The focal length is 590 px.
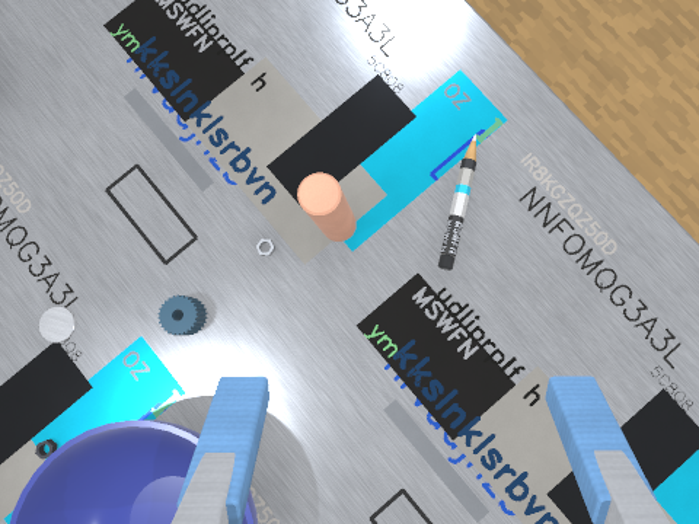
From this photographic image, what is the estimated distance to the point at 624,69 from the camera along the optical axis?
50.42 inches

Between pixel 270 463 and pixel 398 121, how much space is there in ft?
0.721

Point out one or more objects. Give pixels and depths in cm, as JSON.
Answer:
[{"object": "gear", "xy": [178, 312], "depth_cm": 35.4}, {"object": "pencil", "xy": [457, 208], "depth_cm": 34.5}, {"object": "coin", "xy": [57, 325], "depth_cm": 36.9}, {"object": "nut", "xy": [261, 243], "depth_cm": 36.0}, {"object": "cylinder", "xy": [326, 205], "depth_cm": 28.2}]

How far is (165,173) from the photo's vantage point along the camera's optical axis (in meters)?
0.376

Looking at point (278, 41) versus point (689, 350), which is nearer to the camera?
point (689, 350)

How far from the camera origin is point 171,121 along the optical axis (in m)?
0.381

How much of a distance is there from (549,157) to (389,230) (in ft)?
0.355

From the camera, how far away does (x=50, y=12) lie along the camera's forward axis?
400mm

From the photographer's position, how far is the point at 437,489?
334mm

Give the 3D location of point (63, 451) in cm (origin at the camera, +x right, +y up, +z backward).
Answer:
(-14.2, -9.5, -30.5)

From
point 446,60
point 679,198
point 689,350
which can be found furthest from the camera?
point 679,198

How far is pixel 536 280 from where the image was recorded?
1.125 ft

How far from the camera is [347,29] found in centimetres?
37.7

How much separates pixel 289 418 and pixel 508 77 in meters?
0.248

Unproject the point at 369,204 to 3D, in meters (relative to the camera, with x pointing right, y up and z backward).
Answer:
(0.012, 0.035, -0.360)

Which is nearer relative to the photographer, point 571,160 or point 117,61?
point 571,160

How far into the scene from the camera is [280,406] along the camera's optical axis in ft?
1.147

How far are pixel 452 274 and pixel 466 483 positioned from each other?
121 mm
